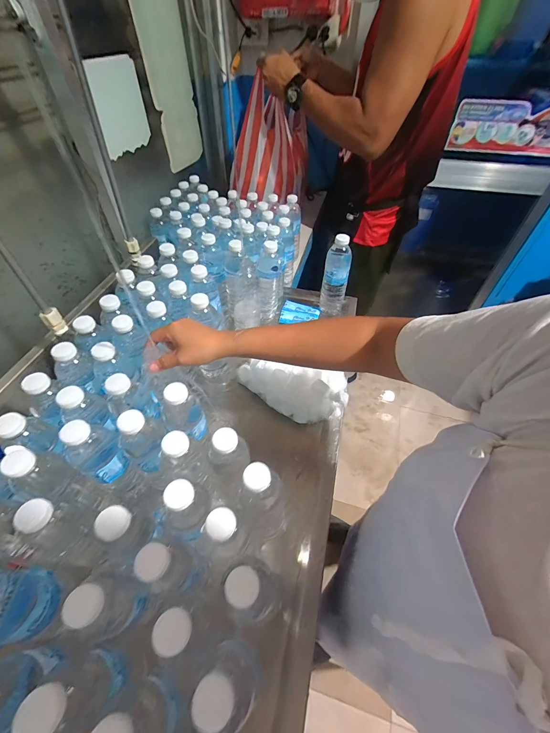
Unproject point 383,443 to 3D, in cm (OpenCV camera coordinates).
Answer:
(56.0, 39.9, 153.1)

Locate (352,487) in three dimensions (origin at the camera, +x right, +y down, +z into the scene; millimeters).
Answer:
(356, 561, 1366)

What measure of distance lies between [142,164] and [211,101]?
1.787ft

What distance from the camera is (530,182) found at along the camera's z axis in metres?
1.224

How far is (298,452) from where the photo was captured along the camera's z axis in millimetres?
653

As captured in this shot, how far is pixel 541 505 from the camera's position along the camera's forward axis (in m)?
0.193

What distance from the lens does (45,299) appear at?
0.699 meters

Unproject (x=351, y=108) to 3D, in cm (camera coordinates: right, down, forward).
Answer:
(18.3, -61.6, 70.6)

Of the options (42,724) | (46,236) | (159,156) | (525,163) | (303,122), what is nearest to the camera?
(42,724)

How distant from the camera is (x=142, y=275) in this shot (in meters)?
0.615

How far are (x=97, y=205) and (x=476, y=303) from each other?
75.06 inches

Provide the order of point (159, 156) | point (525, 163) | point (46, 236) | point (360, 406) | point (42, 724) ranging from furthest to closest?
point (360, 406) > point (525, 163) > point (159, 156) > point (46, 236) > point (42, 724)

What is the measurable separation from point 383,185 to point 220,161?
72.1cm

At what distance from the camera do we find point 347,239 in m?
0.664

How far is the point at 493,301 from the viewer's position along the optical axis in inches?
66.71

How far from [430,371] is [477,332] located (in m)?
0.060

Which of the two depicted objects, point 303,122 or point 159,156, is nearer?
point 159,156

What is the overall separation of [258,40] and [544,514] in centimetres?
162.2

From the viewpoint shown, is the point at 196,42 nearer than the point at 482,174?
Yes

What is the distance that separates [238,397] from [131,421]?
0.279 m

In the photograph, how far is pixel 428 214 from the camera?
2.129 m

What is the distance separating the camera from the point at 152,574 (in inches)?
11.11

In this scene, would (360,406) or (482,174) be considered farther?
(360,406)
